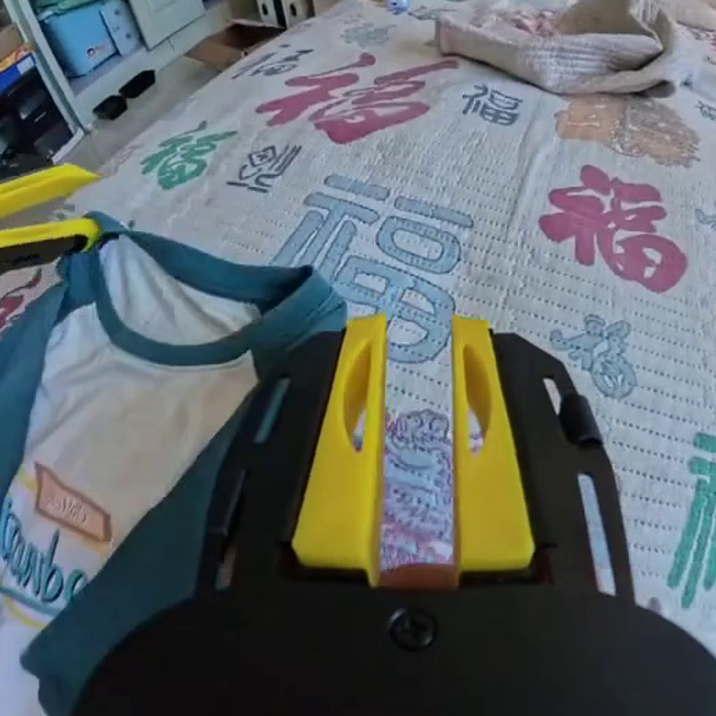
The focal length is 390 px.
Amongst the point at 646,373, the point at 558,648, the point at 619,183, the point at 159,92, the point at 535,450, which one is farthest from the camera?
the point at 159,92

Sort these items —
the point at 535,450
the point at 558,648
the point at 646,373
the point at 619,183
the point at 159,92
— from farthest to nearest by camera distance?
the point at 159,92, the point at 619,183, the point at 646,373, the point at 535,450, the point at 558,648

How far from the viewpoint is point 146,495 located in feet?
0.735

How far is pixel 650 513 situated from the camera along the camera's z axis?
173mm

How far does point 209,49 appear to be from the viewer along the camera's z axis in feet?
4.261

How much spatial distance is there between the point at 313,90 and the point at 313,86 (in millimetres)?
15

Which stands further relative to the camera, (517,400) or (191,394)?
(191,394)

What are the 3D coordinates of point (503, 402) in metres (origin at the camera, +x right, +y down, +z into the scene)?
(0.032, 0.010, 0.083)

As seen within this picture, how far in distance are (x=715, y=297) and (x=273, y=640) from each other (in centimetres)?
34.5

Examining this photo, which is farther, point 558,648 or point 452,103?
point 452,103

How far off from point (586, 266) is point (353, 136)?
0.244m

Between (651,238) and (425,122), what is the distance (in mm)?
239

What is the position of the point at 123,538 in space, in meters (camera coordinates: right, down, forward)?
(-0.153, 0.116, 0.216)

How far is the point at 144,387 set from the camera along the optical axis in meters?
0.255

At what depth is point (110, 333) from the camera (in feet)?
0.924

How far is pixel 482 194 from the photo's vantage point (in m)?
0.291

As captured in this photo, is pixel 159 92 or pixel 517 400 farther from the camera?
pixel 159 92

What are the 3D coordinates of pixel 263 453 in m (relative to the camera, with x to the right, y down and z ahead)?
(-0.020, 0.020, 0.080)

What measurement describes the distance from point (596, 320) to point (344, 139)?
277mm

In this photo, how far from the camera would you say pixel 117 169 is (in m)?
0.404

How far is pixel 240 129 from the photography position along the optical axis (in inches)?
15.40

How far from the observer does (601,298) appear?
0.237m

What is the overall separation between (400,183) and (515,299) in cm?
14.2
